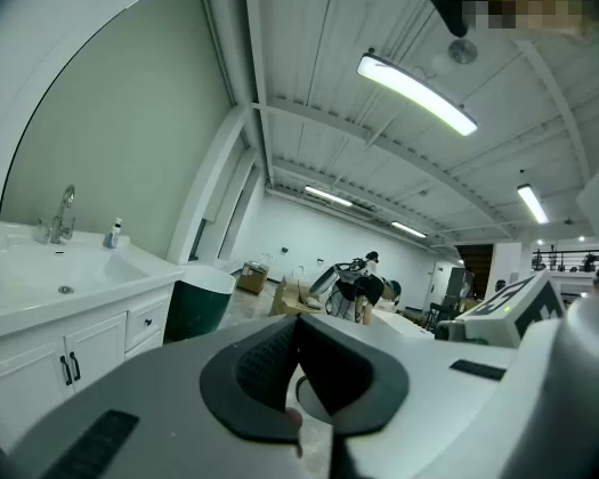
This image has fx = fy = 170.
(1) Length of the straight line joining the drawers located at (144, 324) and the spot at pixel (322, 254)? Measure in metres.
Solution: A string stretched from the drawers located at (144, 324) to the spot at pixel (322, 254) would measure 4.04 metres.
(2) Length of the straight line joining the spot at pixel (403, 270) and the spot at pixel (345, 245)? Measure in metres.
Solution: A string stretched from the spot at pixel (403, 270) to the spot at pixel (345, 245) would measure 1.96 metres.
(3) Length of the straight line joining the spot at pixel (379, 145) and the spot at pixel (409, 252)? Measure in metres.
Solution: A string stretched from the spot at pixel (379, 145) to the spot at pixel (409, 252) would measure 3.75 metres.
